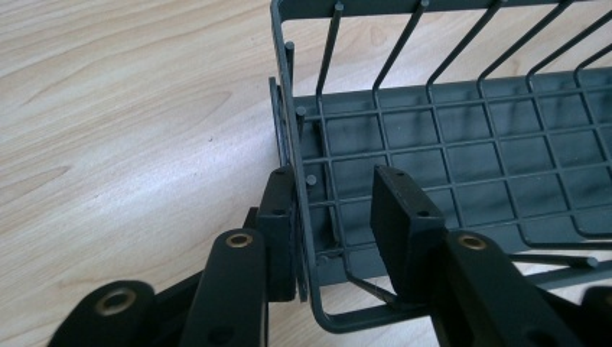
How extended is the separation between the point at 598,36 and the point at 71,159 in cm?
35.9

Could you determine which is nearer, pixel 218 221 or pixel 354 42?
pixel 218 221

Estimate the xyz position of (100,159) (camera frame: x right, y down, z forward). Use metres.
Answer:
(-0.116, -0.008, 0.176)

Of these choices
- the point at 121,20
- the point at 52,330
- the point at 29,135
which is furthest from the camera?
the point at 121,20

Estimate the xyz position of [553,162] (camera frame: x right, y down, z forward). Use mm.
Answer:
(145, -7, 182)

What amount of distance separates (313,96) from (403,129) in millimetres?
56

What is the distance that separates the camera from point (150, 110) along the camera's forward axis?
185 millimetres

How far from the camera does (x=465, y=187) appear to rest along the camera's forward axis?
0.174m

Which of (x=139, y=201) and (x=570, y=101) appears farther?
(x=570, y=101)

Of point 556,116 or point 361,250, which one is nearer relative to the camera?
point 361,250

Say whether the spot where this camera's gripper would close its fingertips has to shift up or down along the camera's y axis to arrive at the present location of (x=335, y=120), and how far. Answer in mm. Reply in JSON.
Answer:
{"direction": "up", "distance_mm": 38}

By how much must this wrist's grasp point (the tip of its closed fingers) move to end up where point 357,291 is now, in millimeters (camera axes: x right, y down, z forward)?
(19, 58, 62)

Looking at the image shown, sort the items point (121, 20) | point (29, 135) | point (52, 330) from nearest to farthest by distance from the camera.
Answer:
1. point (52, 330)
2. point (29, 135)
3. point (121, 20)

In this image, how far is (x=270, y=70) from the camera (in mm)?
198

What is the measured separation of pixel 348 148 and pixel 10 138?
189mm

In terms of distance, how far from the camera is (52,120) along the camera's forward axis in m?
0.178

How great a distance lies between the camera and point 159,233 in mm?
170

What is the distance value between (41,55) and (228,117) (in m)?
0.119

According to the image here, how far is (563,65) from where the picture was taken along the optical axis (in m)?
0.218

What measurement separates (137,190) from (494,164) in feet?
0.666

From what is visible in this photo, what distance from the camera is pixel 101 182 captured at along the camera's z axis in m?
0.173

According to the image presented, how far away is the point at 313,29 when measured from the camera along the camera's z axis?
208 millimetres

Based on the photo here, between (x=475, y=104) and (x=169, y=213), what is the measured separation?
0.190 m

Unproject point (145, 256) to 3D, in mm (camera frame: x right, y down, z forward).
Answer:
(-86, 44, 166)

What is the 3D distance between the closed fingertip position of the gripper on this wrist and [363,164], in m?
0.065

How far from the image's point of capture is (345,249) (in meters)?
0.160

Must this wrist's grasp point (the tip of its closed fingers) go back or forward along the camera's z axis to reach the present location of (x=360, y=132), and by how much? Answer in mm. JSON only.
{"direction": "forward", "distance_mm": 65}
